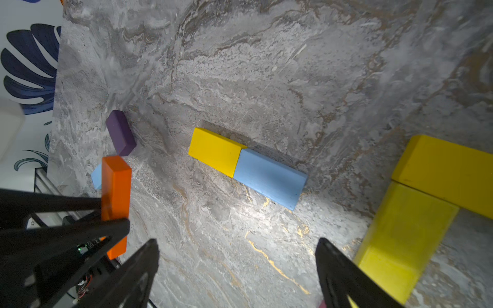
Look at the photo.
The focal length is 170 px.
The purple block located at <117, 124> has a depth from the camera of 256 mm.
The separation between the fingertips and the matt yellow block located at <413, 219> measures 108 mm.
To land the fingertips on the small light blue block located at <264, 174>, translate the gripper 21 mm to the right, 4 mm up and 63 mm forward.
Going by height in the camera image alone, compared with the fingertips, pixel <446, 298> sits lower.
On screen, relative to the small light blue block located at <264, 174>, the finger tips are lower.
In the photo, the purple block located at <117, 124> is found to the left of the gripper.
